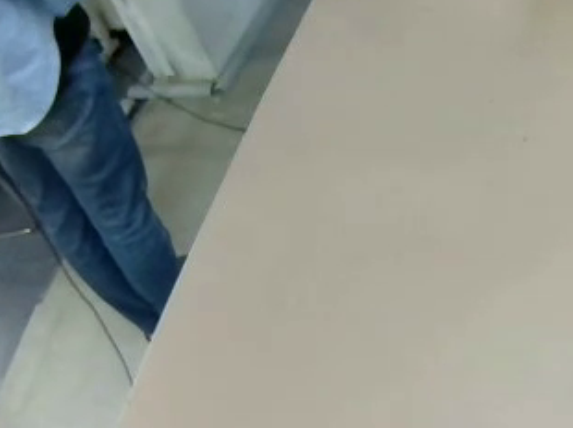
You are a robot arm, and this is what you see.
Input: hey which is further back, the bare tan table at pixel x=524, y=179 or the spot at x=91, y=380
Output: spot at x=91, y=380
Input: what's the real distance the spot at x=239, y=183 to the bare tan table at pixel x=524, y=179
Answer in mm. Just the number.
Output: 313
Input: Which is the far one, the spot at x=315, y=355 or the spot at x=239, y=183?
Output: spot at x=239, y=183
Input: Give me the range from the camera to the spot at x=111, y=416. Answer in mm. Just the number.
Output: 1718
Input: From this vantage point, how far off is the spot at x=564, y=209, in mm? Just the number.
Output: 608
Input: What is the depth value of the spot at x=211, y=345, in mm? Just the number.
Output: 635
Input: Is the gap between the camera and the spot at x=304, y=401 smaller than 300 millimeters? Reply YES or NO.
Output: NO
